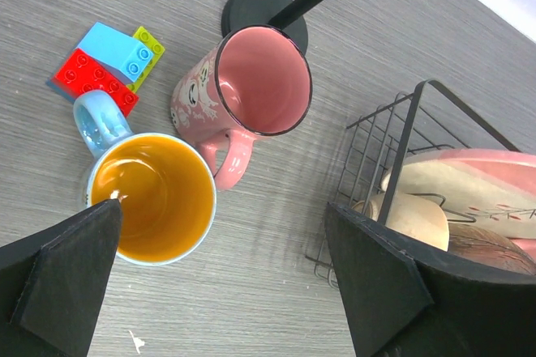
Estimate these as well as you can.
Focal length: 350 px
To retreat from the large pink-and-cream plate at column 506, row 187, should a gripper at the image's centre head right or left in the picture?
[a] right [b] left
[b] left
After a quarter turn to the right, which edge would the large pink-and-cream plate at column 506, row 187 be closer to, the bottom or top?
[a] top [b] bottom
[b] bottom
